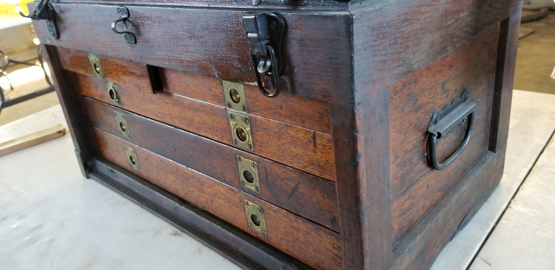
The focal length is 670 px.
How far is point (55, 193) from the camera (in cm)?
105.9
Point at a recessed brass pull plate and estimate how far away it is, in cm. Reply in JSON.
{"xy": [241, 131], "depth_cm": 76.2}
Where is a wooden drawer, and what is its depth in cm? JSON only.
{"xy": [218, 125], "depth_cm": 78.7}
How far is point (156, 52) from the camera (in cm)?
77.6
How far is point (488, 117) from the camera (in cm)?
86.4
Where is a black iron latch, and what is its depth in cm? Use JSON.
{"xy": [266, 47], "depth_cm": 61.8}
